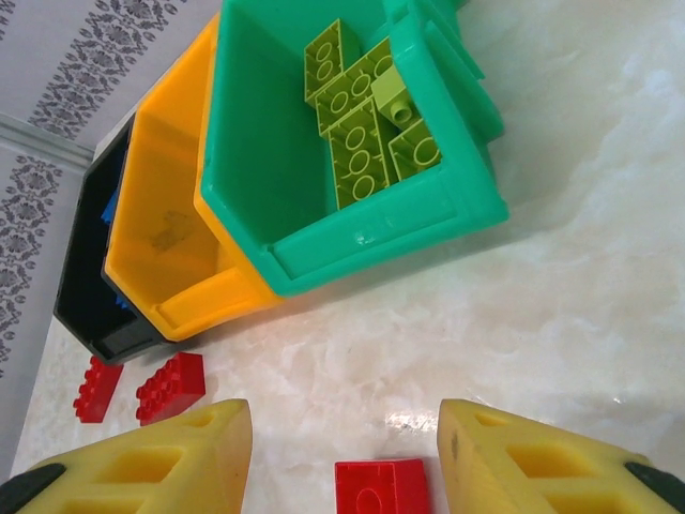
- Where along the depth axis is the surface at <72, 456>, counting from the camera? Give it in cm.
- 6.6 centimeters, roughly.
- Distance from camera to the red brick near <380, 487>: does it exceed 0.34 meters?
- no
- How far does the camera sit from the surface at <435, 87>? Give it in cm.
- I'd estimate 13.3 centimeters.
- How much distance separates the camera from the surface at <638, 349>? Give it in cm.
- 13.4 centimeters, roughly.
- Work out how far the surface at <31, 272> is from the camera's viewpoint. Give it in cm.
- Roughly 70.3 centimeters from the viewpoint.
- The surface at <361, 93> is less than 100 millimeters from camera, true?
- no
